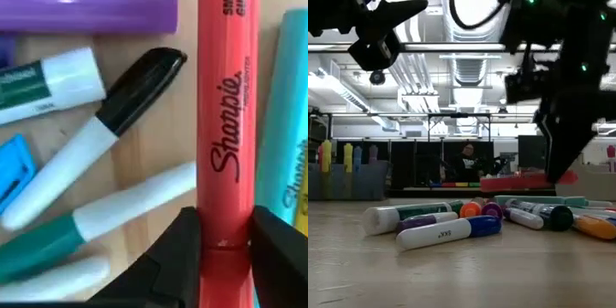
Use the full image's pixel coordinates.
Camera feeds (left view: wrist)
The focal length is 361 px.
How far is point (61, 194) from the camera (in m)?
0.129
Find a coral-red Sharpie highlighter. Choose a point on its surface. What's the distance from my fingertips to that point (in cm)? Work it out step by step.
Where the fingertips would meet: at (230, 226), depth: about 10.9 cm
Coral-red Sharpie highlighter: at (226, 134), depth: about 9.6 cm
Ahead = object depth - fingertip depth = 9.6 - 10.9 = -1.3 cm
Right of the fingertips: about -0.2 cm
Down from the fingertips: about -2.6 cm
Straight-line distance = sqrt(ahead^2 + right^2 + down^2) = sqrt((-1.3)^2 + (-0.2)^2 + (-2.6)^2) = 2.9 cm
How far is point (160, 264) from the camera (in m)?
0.070
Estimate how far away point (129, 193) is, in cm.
13.2
